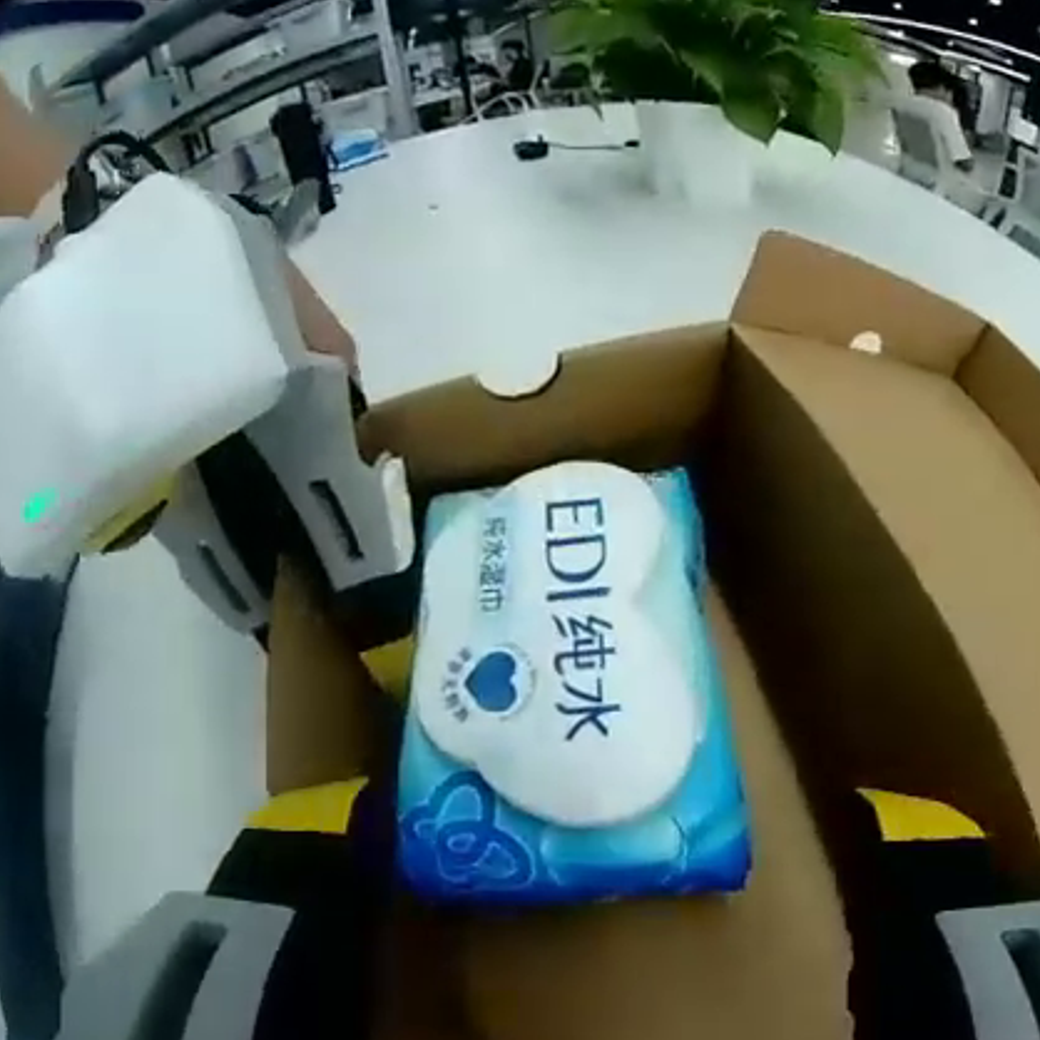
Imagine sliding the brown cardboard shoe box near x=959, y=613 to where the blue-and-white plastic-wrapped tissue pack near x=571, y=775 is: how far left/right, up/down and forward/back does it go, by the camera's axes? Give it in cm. 9.2 centimetres to the left, 3.8 centimetres down and 1.5 centimetres forward.
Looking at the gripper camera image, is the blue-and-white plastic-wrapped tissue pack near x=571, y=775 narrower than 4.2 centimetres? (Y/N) N.
